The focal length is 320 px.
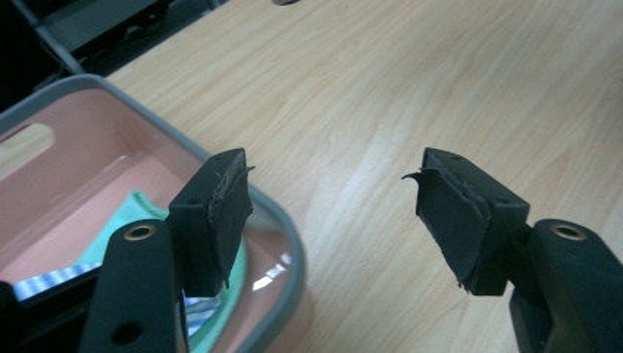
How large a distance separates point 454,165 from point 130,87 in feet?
1.38

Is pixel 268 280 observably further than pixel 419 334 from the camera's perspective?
Yes

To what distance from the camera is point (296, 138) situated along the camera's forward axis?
0.30 metres

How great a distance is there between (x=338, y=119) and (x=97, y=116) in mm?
216

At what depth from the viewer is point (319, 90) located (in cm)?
33.3

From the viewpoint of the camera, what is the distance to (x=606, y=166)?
0.755 ft

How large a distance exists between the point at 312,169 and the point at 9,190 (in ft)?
0.81

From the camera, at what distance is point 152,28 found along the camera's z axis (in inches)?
74.08

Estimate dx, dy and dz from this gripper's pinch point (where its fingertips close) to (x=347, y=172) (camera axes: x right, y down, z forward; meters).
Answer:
(0.020, -0.005, 0.155)

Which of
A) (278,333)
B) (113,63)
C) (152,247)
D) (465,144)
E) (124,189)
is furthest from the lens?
(113,63)

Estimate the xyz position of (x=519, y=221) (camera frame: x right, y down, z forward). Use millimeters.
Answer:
(48, 10, 73)

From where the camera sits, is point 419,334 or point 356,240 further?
point 356,240

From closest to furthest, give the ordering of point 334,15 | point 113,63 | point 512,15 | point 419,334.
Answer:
point 419,334 → point 512,15 → point 334,15 → point 113,63

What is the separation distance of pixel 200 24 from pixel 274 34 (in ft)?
0.43

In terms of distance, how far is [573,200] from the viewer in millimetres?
220

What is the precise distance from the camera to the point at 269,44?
1.312 feet

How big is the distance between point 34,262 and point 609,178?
44.6 centimetres

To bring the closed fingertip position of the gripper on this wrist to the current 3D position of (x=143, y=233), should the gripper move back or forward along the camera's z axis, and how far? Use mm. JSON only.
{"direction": "back", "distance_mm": 37}

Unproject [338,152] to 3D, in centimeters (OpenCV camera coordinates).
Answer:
(2.4, -2.2, 28.0)

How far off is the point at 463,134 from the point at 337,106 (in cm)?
11.8

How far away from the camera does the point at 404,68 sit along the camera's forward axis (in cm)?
33.1

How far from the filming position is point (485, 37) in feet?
1.11

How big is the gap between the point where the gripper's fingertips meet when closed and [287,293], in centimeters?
5.1

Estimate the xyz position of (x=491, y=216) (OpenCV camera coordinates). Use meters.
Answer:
(0.041, 0.009, 0.073)

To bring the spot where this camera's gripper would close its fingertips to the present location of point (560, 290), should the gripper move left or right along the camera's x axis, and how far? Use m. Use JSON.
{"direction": "right", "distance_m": 0.034}

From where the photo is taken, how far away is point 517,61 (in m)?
0.31

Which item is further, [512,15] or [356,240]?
[512,15]
